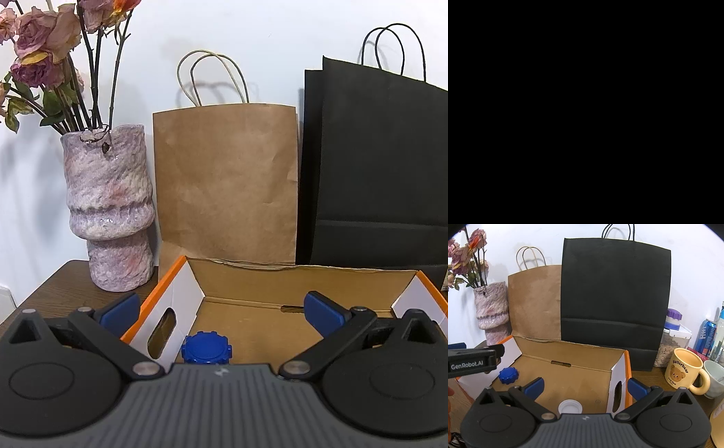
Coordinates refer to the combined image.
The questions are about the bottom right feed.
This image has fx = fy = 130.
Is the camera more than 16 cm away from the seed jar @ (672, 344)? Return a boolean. True
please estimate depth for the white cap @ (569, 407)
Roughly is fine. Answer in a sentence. The white cap @ (569, 407) is at a depth of 22 cm.
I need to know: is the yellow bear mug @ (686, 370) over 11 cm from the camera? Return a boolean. True
